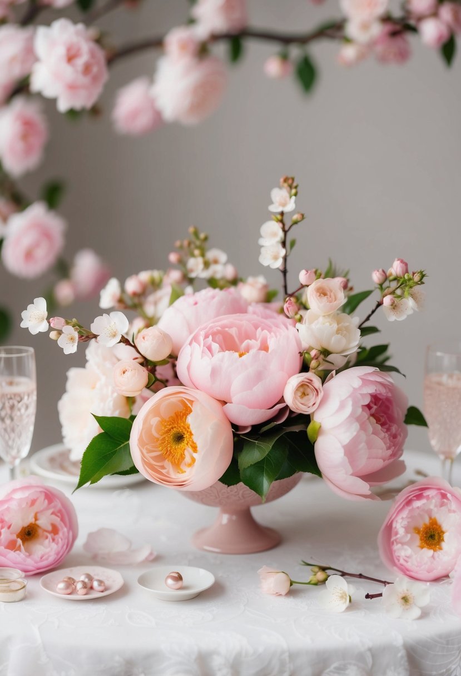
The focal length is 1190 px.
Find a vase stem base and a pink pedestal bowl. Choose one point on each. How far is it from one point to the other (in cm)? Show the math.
Vase stem base: pixel (236, 534), depth ≈ 121.4 cm
Pink pedestal bowl: pixel (238, 518), depth ≈ 121.9 cm
Difference across the image ≈ 1.6 cm
Depth difference = 121.9 − 121.4 = 0.5 cm
Straight-line distance = √(difference across the image² + depth difference²) = √(1.6² + 0.5²) = 1.7 cm
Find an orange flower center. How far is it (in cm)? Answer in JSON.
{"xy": [178, 438], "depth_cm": 109.5}
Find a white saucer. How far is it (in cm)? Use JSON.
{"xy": [71, 469], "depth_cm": 143.4}
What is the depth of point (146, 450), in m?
1.089
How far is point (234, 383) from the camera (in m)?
1.081
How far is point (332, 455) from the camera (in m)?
1.074
